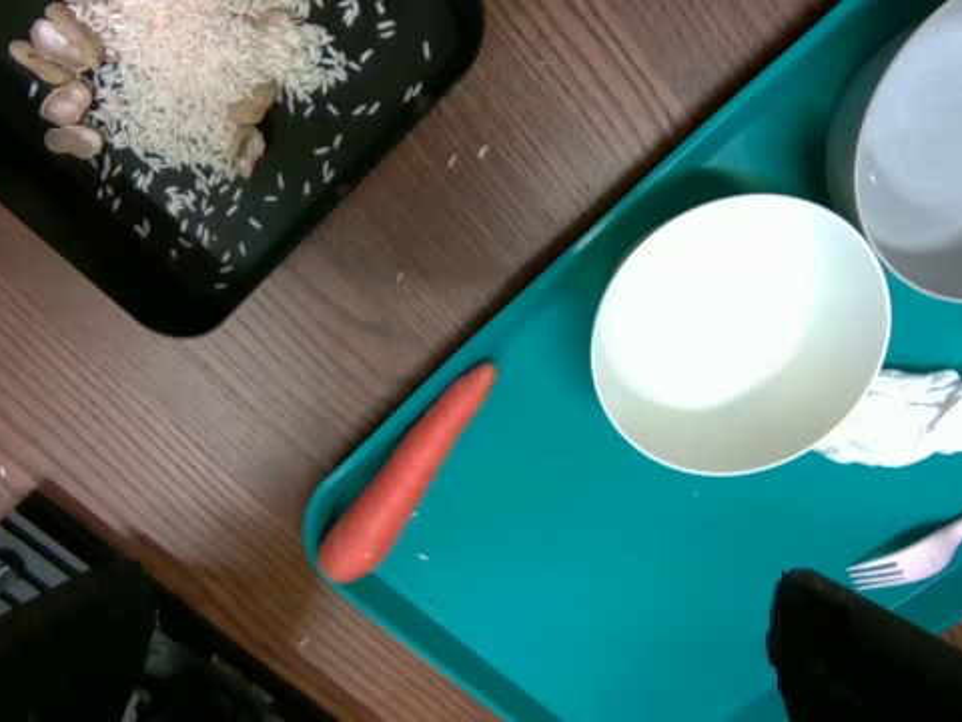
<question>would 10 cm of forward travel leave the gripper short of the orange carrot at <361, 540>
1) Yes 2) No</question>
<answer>1)</answer>
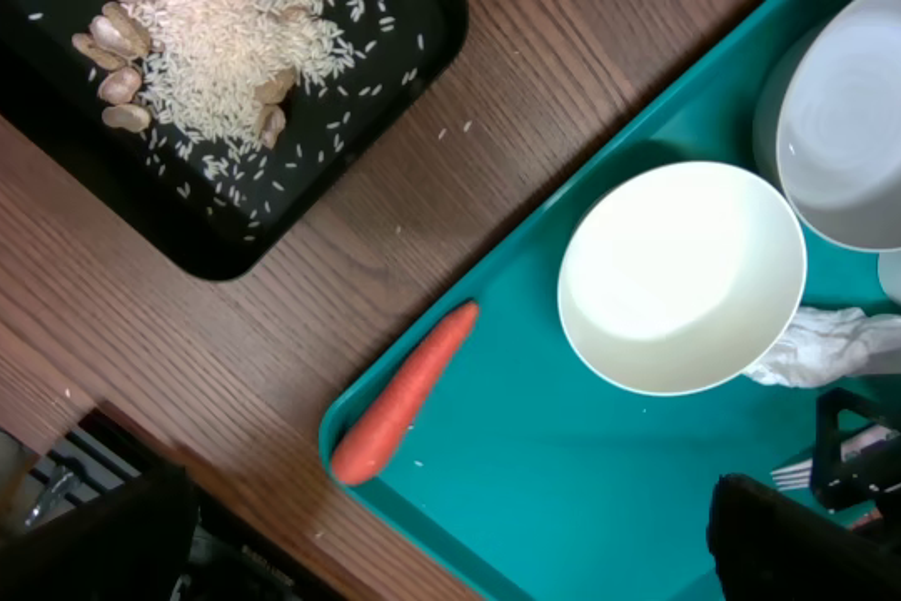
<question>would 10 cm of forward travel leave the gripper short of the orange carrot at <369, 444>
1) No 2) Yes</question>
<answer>2)</answer>
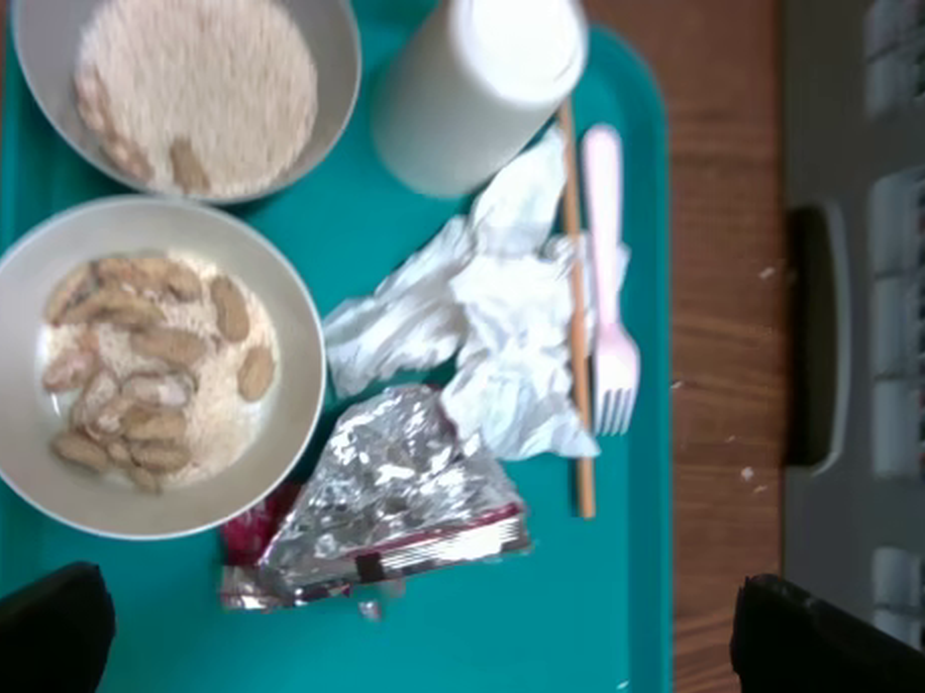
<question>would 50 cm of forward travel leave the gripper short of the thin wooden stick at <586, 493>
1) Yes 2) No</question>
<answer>2)</answer>
